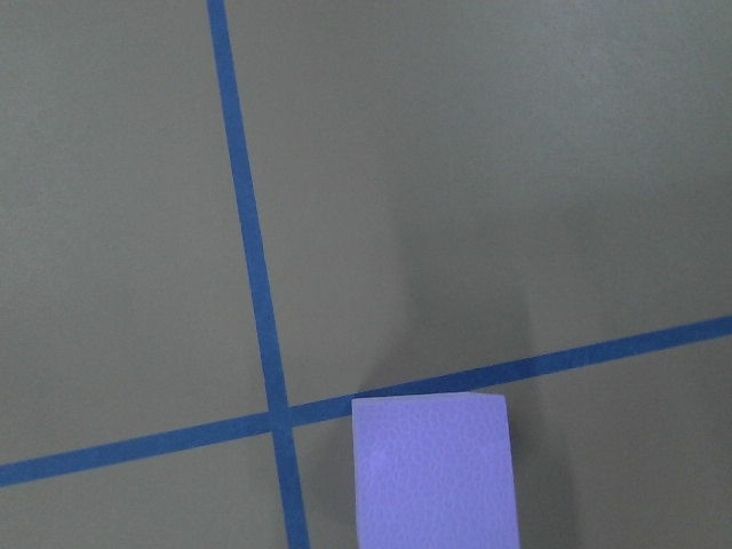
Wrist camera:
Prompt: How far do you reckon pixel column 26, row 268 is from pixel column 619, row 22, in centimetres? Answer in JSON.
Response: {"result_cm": 36.6}

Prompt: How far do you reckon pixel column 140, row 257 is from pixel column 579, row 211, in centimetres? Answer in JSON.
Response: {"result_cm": 24.0}

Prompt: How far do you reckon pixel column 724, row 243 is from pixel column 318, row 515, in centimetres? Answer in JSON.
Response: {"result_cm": 26.4}

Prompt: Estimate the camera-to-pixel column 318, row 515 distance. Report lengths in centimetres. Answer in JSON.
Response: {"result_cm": 26.0}

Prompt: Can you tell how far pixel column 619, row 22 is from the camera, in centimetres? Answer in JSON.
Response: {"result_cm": 32.1}

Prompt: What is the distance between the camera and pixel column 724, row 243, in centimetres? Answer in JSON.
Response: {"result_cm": 29.5}

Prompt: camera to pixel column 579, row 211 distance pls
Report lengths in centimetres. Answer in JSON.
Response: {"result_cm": 29.6}

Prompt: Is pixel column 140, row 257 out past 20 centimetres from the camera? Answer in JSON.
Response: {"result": true}

